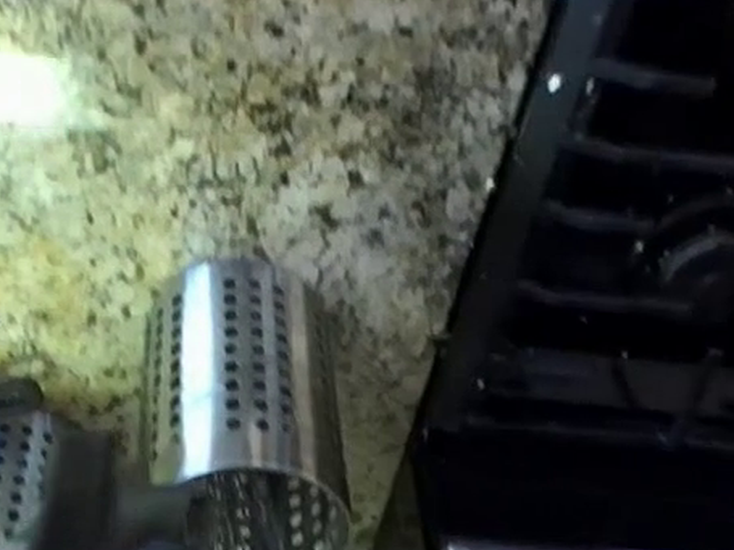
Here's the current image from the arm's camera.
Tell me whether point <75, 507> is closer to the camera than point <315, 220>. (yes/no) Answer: yes
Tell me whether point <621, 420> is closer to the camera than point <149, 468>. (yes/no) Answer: no
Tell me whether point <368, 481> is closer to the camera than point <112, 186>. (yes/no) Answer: no
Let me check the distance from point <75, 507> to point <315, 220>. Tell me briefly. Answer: Measured point to point, point <75, 507> and point <315, 220> are 59.7 cm apart.
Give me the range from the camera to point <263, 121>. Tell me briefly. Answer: Measured from the camera, point <263, 121> is 68.7 cm away.
